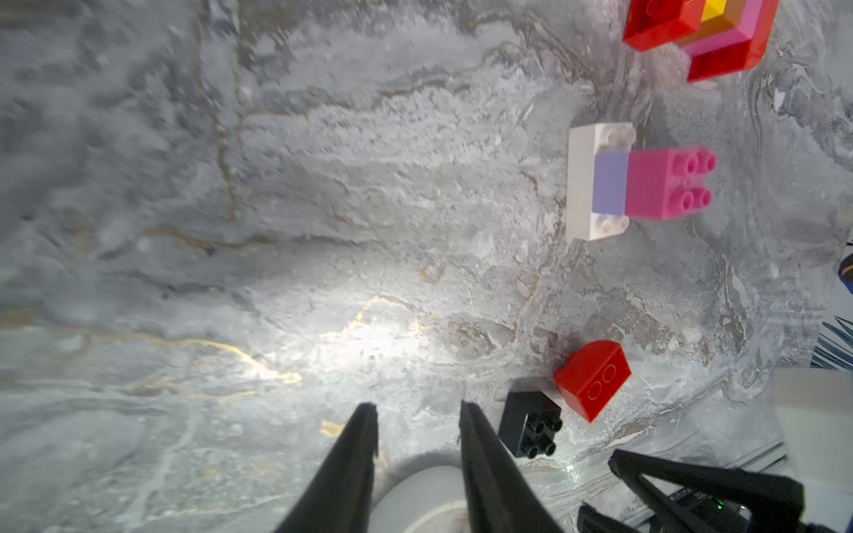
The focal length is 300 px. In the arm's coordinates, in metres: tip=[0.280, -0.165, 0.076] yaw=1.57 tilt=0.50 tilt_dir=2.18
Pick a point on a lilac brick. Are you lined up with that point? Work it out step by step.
Lilac brick: pixel (611, 161)
Going straight down, the gripper lands at: (366, 331)
Gap right in the image ≈ 0.130 m
Gap up in the image ≈ 0.082 m
Image right, in the arm's axes = (cos(yaw), sin(yaw)) = (cos(1.57), sin(1.57)) = (0.001, 1.000)
Image up, in the arm's axes = (-sin(yaw), cos(yaw)) = (-1.000, 0.001)
Move = gap right × image right + gap up × image up = 0.130 × (0.001, 1.000) + 0.082 × (-1.000, 0.001) = (-0.082, 0.130) m
New position = tip + move = (0.280, -0.165) + (-0.082, 0.130) = (0.198, -0.035) m
Length of the move = √((-0.082)² + 0.130²) = 0.154 m
Lined up (within 0.02 m)? 0.154 ≥ 0.02, so no
